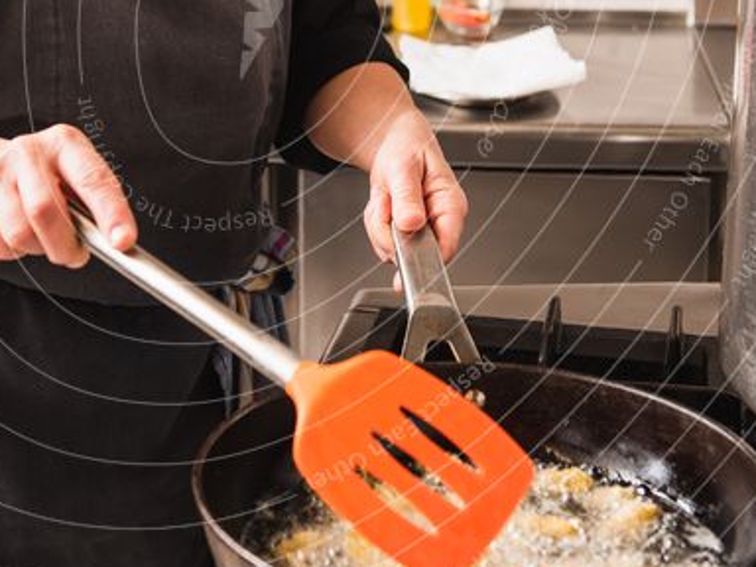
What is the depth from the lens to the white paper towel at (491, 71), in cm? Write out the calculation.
Opposite edges: (408, 74), (582, 60)
Physical size parallel to the image plane ≈ 18.5 cm
Size in pixels = sqrt((582 - 408)^2 + (74 - 60)^2) = 175 px
Focal length ≈ 1670 px
Depth = focal length * physical size / size in pixels = 1670 * 18.5 / 175 = 176.5 cm
